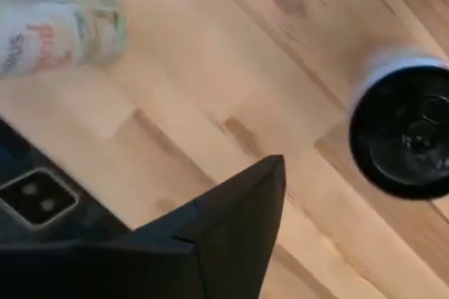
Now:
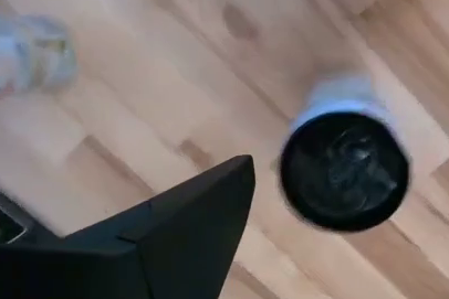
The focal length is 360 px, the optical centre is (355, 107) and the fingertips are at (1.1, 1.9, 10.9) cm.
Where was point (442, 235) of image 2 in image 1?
out of view
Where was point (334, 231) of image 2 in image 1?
[401, 199]
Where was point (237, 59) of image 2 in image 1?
[283, 33]
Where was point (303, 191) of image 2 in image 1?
[372, 156]
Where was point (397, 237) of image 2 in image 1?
[440, 222]
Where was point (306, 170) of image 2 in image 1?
[377, 134]
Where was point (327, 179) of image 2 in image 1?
[400, 144]
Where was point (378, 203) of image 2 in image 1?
out of view
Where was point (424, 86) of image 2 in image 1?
out of view
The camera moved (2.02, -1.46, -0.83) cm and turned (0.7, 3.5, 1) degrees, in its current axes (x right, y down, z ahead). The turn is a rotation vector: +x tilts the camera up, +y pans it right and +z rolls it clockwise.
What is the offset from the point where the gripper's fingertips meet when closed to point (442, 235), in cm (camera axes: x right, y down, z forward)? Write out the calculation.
In image 1: out of view, so can't triangulate
Depth ≈ 33.5 cm
Right of the camera = (x - centre x) * depth / focal length = (442 - 355) * 33.5 / 360 = 8.1 cm
Down from the camera = (y - centre y) * depth / focal length = (235 - 107) * 33.5 / 360 = 11.9 cm
Offset = (right, down, depth) - fingertips = (8.1, 11.9, 33.5) - (1.1, 1.9, 10.9) = (7.0, 10.0, 22.6) cm
Between the fingers? no
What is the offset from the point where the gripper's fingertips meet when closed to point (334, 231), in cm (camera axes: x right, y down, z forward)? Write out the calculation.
In image 1: (401, 199)
Lens distortion: small
Corrected for the turn = (401, 199) rotated by (-0.7, -3.5, -1) degrees = (381, 203)
Shift in x = 381 - 334 = 47 px
Pixels from centre = 381 - 355 = 26 px
Depth = (focal length * move right - pixels from centre * move ahead) / shift = (360 * 2.02 - 26 * (-0.83)) / 47 = (727.2 - (-21.58)) / 47 = 748.78 / 47 = 15.9 cm
Right of the camera = (x - centre x) * depth / focal length = (334 - 355) * 15.9 / 360 = -0.9 cm
Down from the camera = (y - centre y) * depth / focal length = (231 - 107) * 15.9 / 360 = 5.5 cm
Offset = (right, down, depth) - fingertips = (-0.9, 5.5, 15.9) - (1.1, 1.9, 10.9) = (-2.0, 3.6, 5.0) cm
Between the fingers? no
